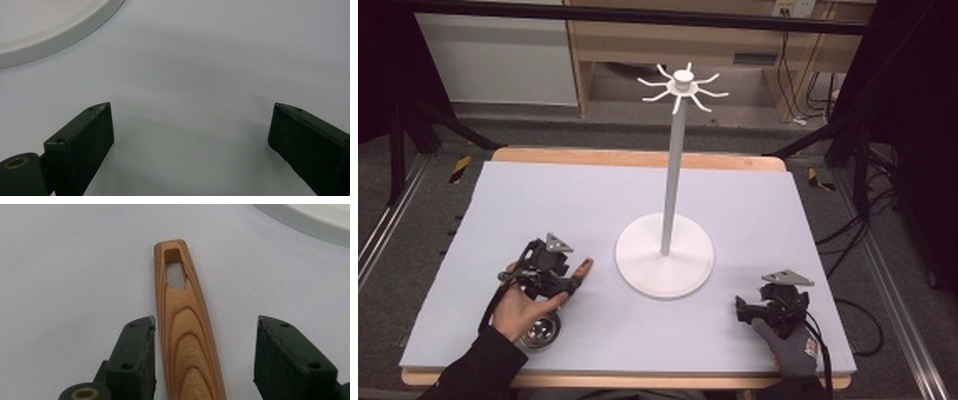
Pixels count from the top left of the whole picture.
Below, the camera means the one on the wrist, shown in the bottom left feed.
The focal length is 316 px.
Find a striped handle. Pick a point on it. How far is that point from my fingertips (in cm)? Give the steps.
Where the fingertips would meet: at (199, 345), depth ~ 11.4 cm
Striped handle: at (192, 368), depth ~ 13.7 cm
Ahead = object depth - fingertip depth = 13.7 - 11.4 = 2.3 cm
Right of the fingertips ~ -0.1 cm
Down from the fingertips ~ 1.2 cm
Straight-line distance = sqrt(ahead**2 + right**2 + down**2) = sqrt(2.3**2 + (-0.1)**2 + 1.2**2) = 2.6 cm
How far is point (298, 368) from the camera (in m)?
0.074
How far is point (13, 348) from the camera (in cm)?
14.6
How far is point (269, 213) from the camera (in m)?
0.166
